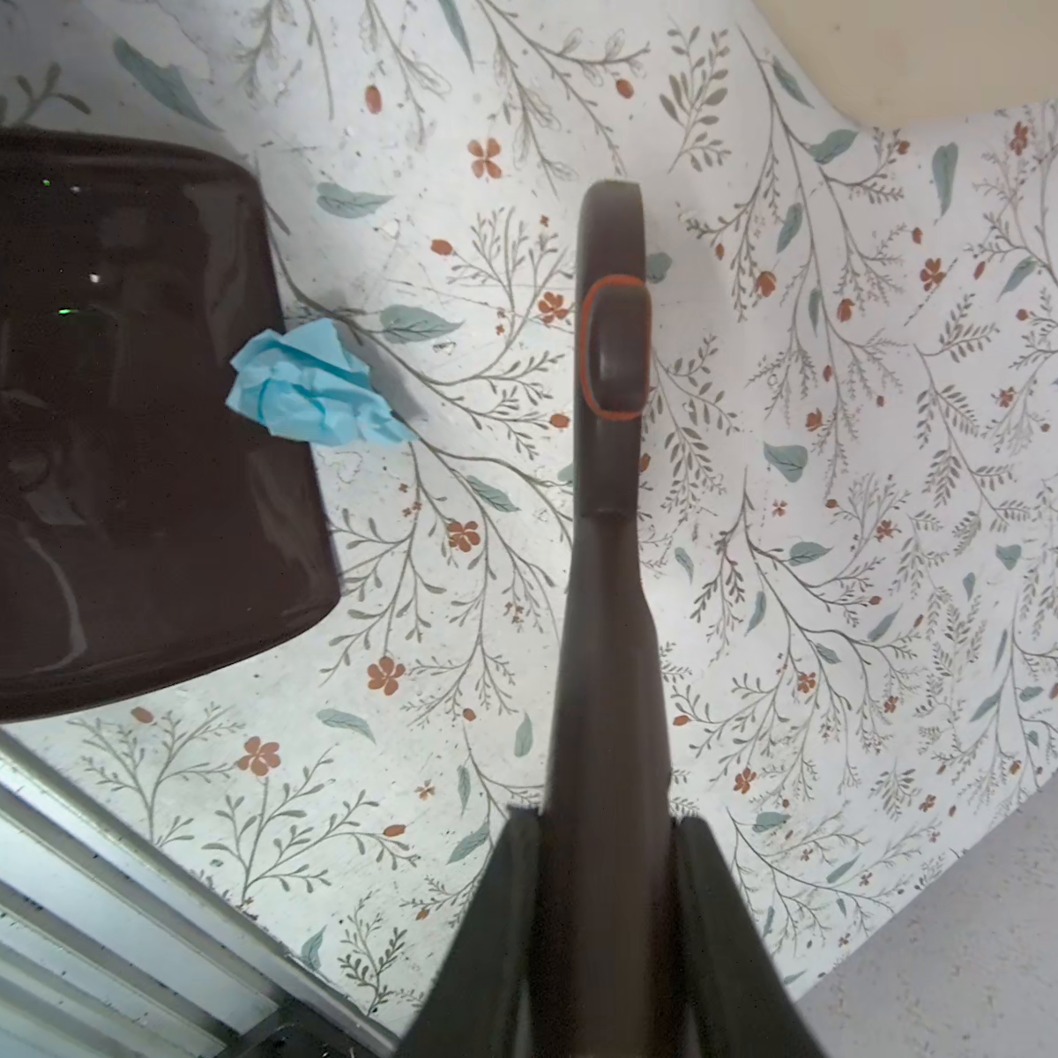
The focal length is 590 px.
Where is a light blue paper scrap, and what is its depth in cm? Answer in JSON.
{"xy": [309, 384], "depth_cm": 21.3}
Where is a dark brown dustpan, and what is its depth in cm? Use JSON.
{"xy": [25, 421], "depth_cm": 19.4}
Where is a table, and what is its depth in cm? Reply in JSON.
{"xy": [912, 459], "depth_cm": 36.9}
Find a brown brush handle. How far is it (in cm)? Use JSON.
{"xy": [607, 549], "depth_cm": 13.8}
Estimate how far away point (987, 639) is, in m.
0.458
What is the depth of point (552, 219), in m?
0.248
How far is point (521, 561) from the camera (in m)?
0.291
